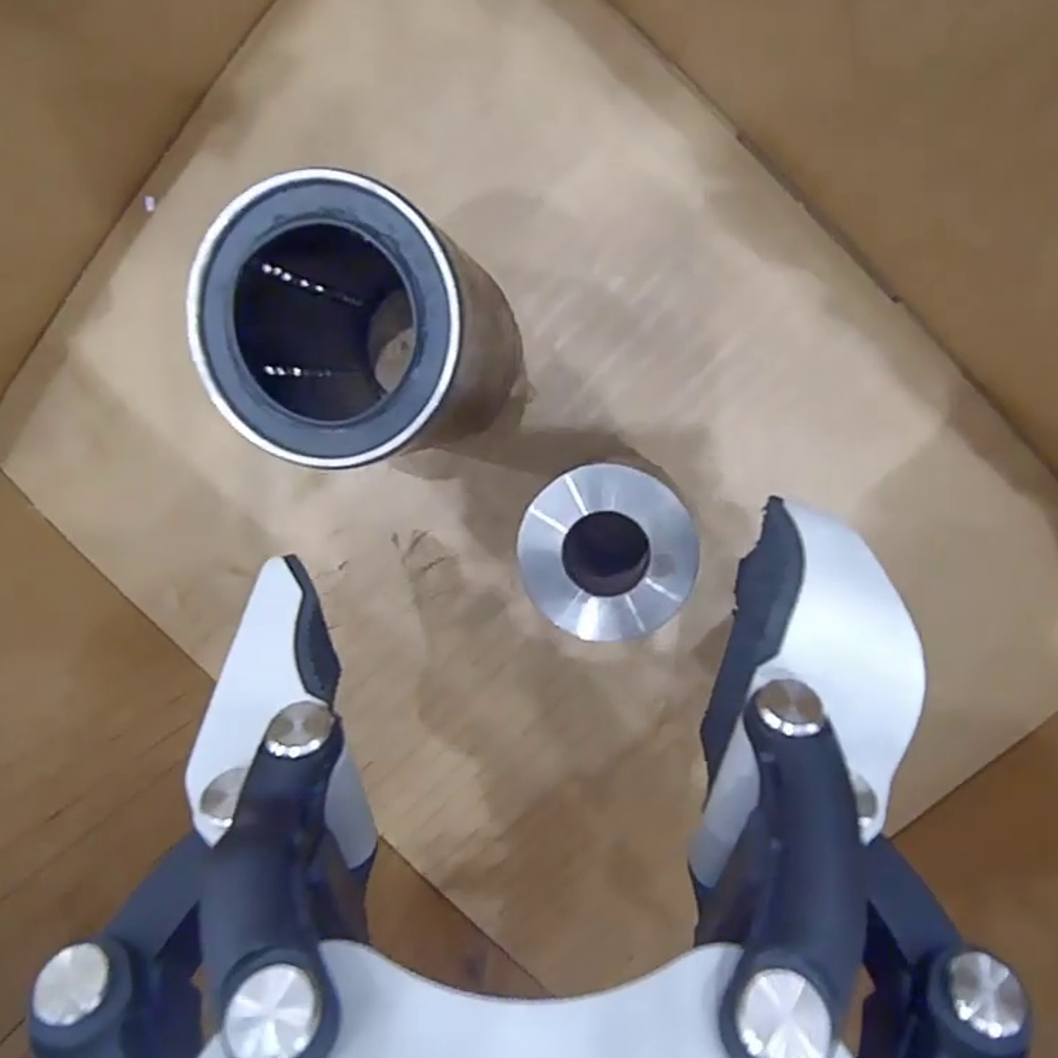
What's the distance from my viewpoint to the small steel flanged sleeve @ (608, 573)?
approx. 0.150 metres
Does a 0.05 metres opening suffice to grasp the small steel flanged sleeve @ (608, 573) across its width? (yes/no)
yes
